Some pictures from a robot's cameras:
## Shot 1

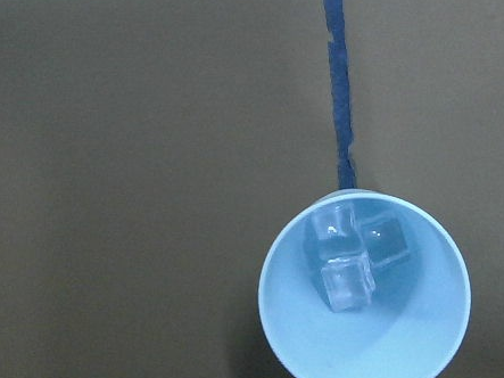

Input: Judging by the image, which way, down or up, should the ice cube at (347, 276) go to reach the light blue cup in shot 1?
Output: down
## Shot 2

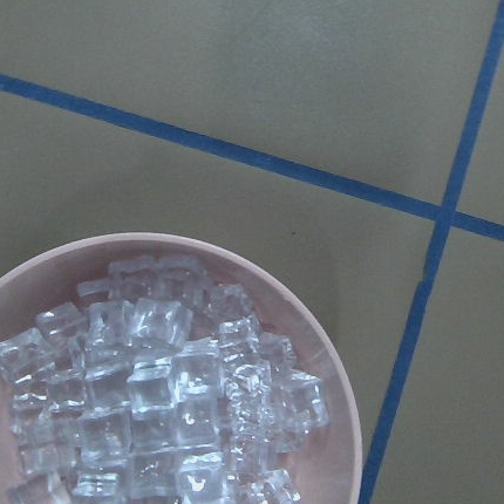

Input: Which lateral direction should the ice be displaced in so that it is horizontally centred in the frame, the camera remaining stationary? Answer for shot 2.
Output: right
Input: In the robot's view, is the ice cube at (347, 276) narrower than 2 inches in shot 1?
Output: Yep
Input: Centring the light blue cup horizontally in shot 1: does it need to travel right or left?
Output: left
